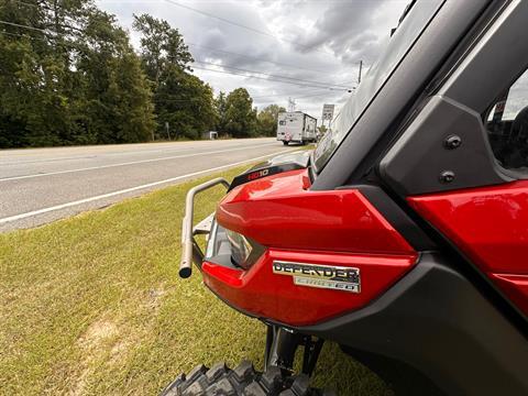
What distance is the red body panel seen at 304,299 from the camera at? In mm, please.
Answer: That's 1036 mm.
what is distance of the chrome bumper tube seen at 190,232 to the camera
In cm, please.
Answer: Around 150.3 cm.
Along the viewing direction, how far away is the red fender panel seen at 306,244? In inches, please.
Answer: Estimated at 39.7 in.
